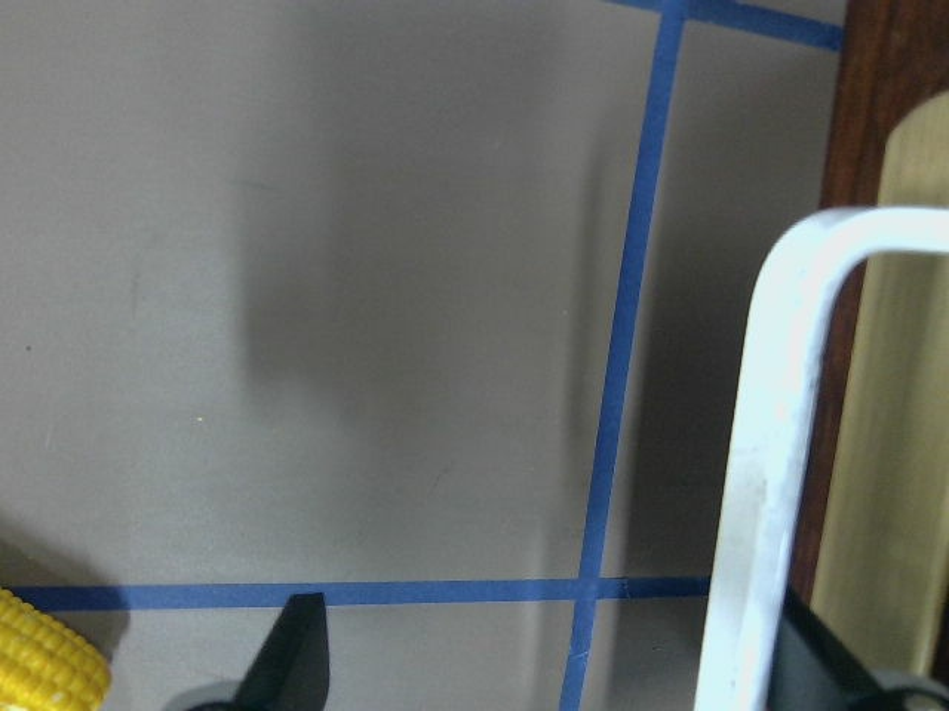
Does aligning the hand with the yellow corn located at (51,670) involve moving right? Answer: No
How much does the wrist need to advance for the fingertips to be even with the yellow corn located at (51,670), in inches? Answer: Roughly 2.3 inches
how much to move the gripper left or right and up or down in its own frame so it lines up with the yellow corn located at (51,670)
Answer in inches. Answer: Left: 6.0 inches and down: 2.1 inches
